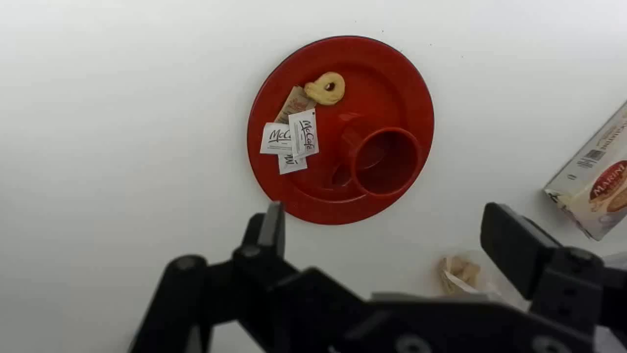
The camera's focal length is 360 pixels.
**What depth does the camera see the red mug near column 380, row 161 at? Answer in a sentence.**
The red mug near column 380, row 161 sits 52.7cm from the camera.

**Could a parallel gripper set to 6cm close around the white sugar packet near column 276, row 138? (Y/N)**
Y.

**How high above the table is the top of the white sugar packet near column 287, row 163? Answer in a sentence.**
The top of the white sugar packet near column 287, row 163 is 1.6cm above the table.

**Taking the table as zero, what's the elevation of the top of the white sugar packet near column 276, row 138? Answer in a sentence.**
The top of the white sugar packet near column 276, row 138 is 2.2cm above the table.

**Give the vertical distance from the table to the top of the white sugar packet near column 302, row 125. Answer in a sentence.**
Measured up from the table, the highest point of the white sugar packet near column 302, row 125 is at 2.1cm.

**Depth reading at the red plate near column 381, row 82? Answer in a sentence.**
The scene depth at the red plate near column 381, row 82 is 47.9cm.

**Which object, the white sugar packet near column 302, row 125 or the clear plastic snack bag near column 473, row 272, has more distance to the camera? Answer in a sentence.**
In this photo, of the white sugar packet near column 302, row 125 and the clear plastic snack bag near column 473, row 272, the more distant one is the clear plastic snack bag.

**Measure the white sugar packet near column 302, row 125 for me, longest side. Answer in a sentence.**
Measured end to end, the white sugar packet near column 302, row 125 is approximately 6.1cm.

